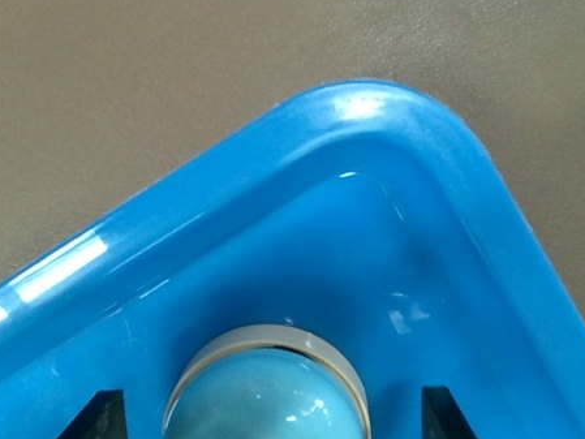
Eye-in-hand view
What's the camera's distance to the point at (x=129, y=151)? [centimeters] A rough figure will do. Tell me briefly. The depth of the point at (x=129, y=151) is 16 centimeters.
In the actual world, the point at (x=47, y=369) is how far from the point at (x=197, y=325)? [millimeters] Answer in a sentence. The actual distance between the point at (x=47, y=369) and the point at (x=197, y=325) is close to 53 millimeters.
